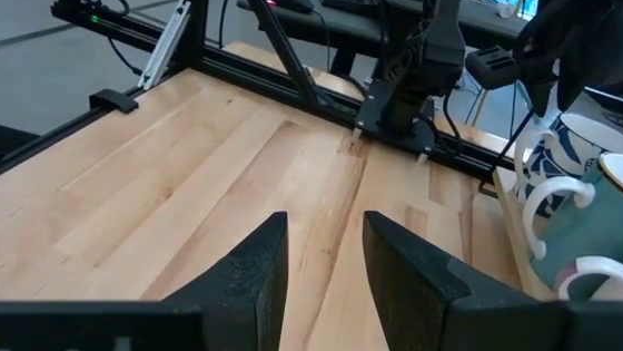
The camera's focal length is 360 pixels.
Input: How much lateral travel brings the tool tip in line with the blue-and-white patterned mug at (579,138) in metres?
Output: 0.283 m to the right.
Input: Compared with the jaws, is the green mug at (601,225) on the left or the right?
Output: Right.
Input: Tell me whether the green mug at (601,225) is above or below the gripper axis in the wrist view, and how far. Report lengths in metres.
Output: 0.101 m down.
